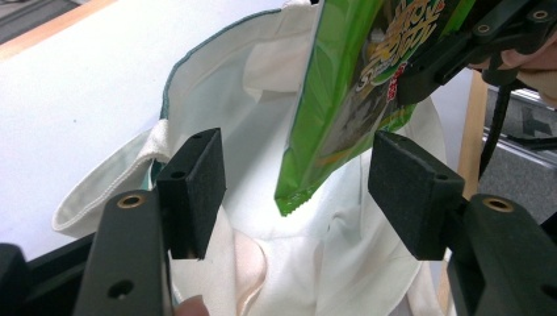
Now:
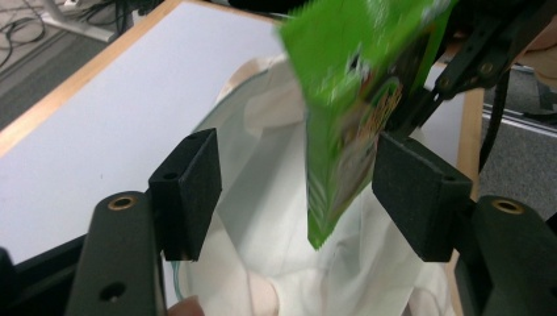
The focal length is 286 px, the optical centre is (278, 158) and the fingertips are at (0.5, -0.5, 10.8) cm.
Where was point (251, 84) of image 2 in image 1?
[260, 22]
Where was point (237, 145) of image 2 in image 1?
[232, 98]
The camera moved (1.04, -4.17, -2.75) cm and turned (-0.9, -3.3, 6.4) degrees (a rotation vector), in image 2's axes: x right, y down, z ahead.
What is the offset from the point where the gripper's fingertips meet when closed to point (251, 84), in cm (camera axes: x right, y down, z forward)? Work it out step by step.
Same point in image 1: (260, 22)
Lens distortion: small
With the camera's turn undone = (260, 22) rotated by (0.9, 3.3, -6.4) degrees = (261, 19)
Shift in y = 19 - 84 = -65 px
Pixels from centre = 19 - 158 = -139 px
Depth = (focal length * move down - pixels from centre * move ahead) / shift = (286 * (-4.17) - (-139) * (-2.75)) / (-65) = (-1192.62 - 382.25) / (-65) = -1574.87 / (-65) = 24.2 cm
Right of the camera = (x - centre x) * depth / focal length = (251 - 278) * 24.2 / 286 = -2.3 cm
Down from the camera = (y - centre y) * depth / focal length = (84 - 158) * 24.2 / 286 = -6.3 cm
Offset = (right, down, depth) - fingertips = (-2.3, -6.3, 24.2) - (0.5, -0.5, 10.8) = (-2.8, -5.8, 13.4) cm
If I closed now, would that point be between the fingertips? no
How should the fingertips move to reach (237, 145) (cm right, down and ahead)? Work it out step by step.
Same point in image 1: (232, 98)
Lens distortion: small
With the camera's turn undone = (232, 98) rotated by (0.9, 3.3, -6.4) degrees = (242, 98)
Shift in y = 98 - 145 = -47 px
Pixels from centre = 98 - 158 = -60 px
Depth = (focal length * move down - pixels from centre * move ahead) / shift = (286 * (-4.17) - (-60) * (-2.75)) / (-47) = (-1192.62 - 165) / (-47) = -1357.62 / (-47) = 28.9 cm
Right of the camera = (x - centre x) * depth / focal length = (237 - 278) * 28.9 / 286 = -4.1 cm
Down from the camera = (y - centre y) * depth / focal length = (145 - 158) * 28.9 / 286 = -1.3 cm
Offset = (right, down, depth) - fingertips = (-4.1, -1.3, 28.9) - (0.5, -0.5, 10.8) = (-4.6, -0.8, 18.1) cm
If I closed now, would that point be between the fingertips? no
